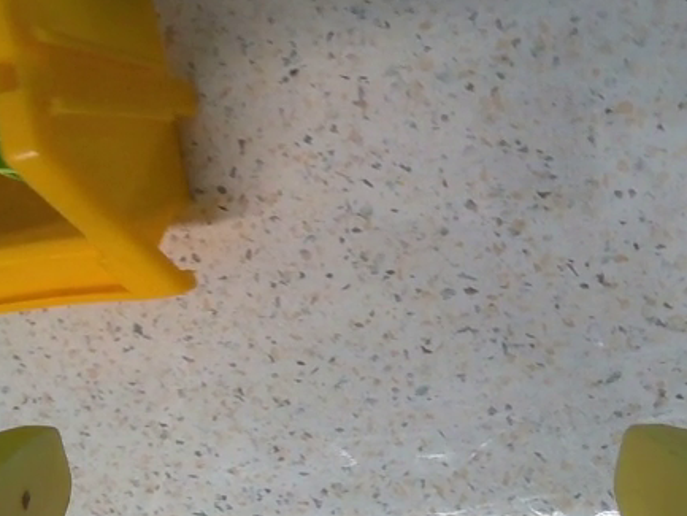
The distance between the lens and the spot at <234, 91> is 190 mm.
The distance between the lens and the spot at <92, 235> is 151 mm.
The distance between the lens and the spot at <327, 445> is 201 mm.
